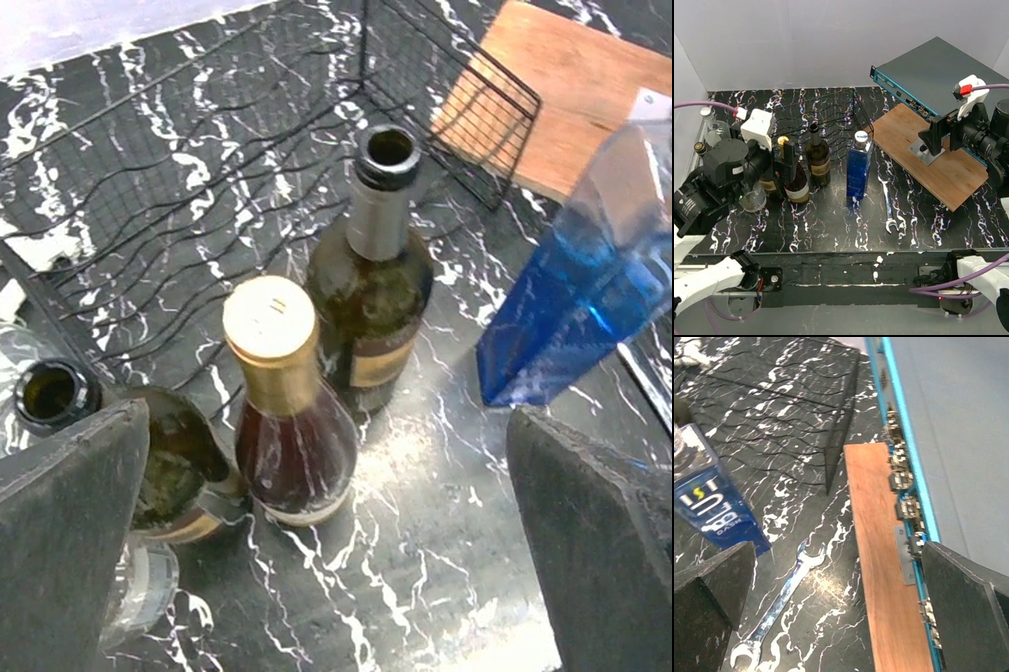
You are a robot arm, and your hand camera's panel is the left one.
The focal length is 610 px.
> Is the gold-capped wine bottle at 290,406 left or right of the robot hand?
Left
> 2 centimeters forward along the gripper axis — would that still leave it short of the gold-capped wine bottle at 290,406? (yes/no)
Yes
